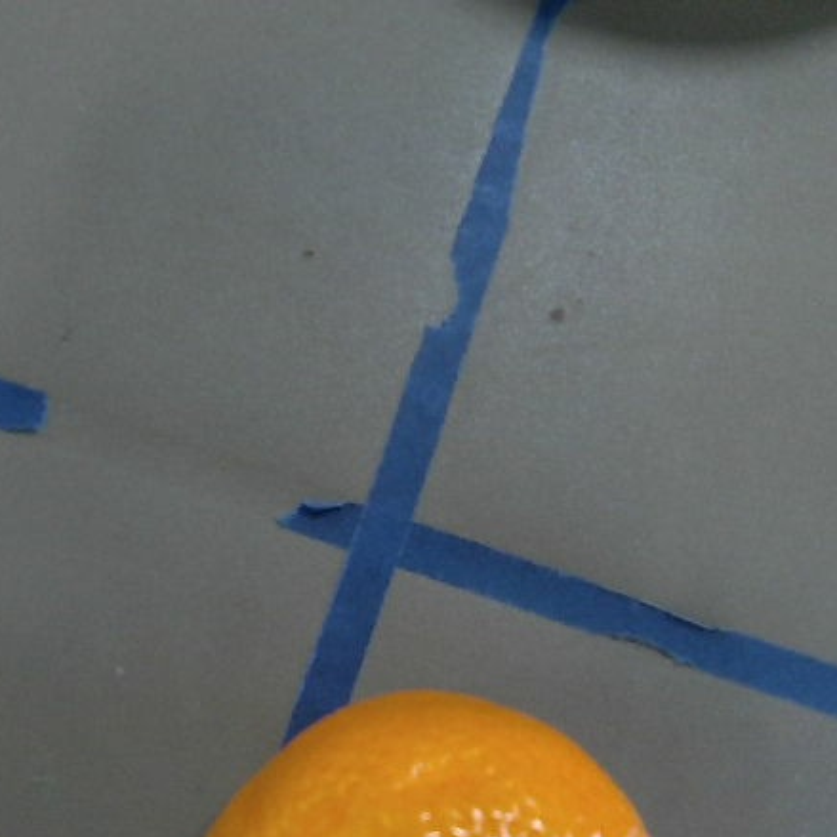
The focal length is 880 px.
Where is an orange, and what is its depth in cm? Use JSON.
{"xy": [418, 801], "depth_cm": 12.1}
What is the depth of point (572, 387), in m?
0.185
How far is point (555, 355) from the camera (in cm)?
18.6
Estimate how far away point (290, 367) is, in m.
0.182
